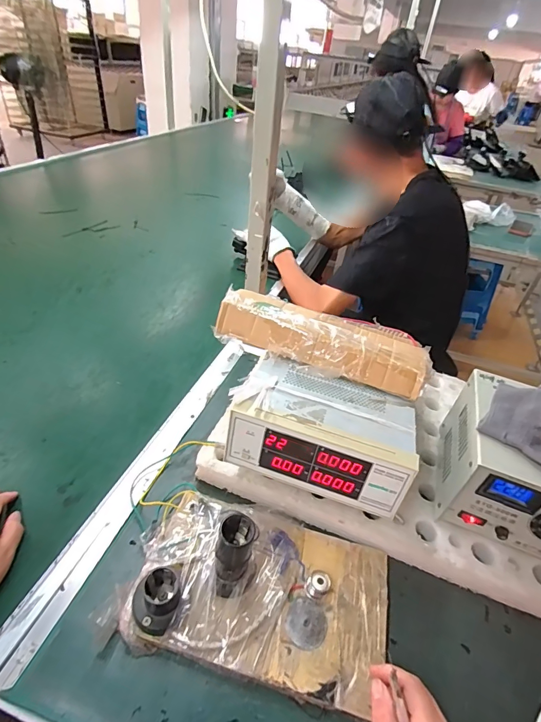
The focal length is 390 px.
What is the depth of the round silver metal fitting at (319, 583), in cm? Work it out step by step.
Edge pixels: (317, 571), (317, 599)
Real size ≈ 3.2 cm
Size in pixels = 599 - 571 = 28 px
Distance from the camera = focal length · real size / size in pixels = 390 · 3.2 / 28 = 44.6 cm
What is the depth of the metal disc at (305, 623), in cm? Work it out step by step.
Edge pixels: (305, 595), (305, 650)
Real size ≈ 5.8 cm
Size in pixels = 650 - 595 = 55 px
Distance from the camera = focal length · real size / size in pixels = 390 · 5.8 / 55 = 41.1 cm
